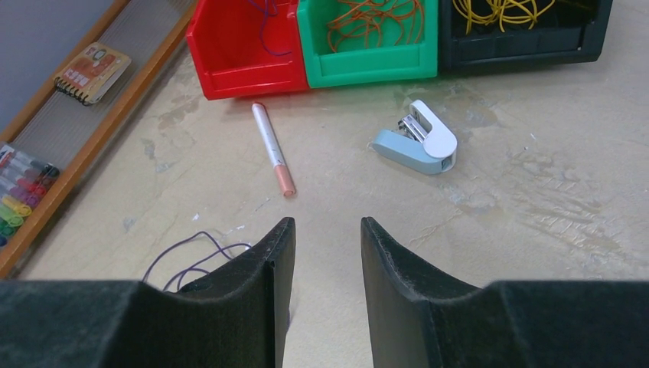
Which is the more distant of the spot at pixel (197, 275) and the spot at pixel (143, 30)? the spot at pixel (143, 30)
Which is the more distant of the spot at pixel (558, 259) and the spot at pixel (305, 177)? the spot at pixel (305, 177)
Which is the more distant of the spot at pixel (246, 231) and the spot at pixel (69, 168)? the spot at pixel (69, 168)
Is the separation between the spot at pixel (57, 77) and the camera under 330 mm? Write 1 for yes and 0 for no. 0
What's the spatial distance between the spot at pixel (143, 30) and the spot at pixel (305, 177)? 392 mm
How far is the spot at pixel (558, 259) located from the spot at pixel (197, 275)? 295 mm
